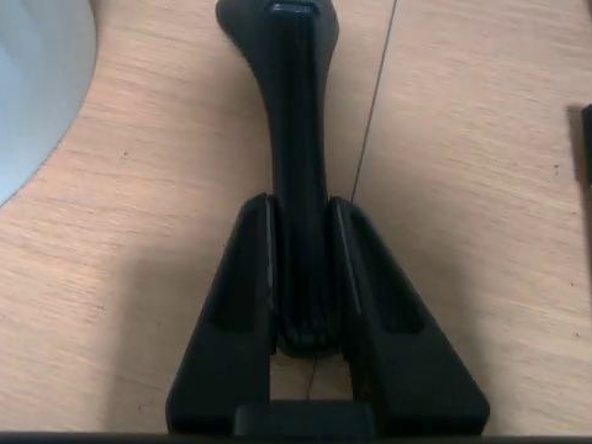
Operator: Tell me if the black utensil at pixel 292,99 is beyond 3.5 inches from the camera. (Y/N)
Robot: Y
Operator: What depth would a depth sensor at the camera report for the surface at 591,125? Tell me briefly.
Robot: Depth: 6.2 inches.
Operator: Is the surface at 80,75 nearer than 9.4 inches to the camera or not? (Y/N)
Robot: Y
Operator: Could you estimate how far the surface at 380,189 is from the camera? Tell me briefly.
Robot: It's 6.1 inches away.
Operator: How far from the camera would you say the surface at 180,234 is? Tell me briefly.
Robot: The surface at 180,234 sits about 5.5 inches away.
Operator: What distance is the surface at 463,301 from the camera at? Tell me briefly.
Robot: I'd say 5.5 inches.
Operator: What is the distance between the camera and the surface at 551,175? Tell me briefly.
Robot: That's 6.5 inches.
